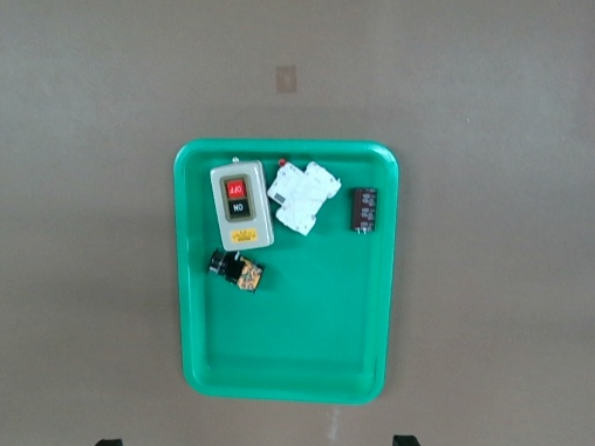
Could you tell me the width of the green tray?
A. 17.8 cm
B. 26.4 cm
B. 26.4 cm
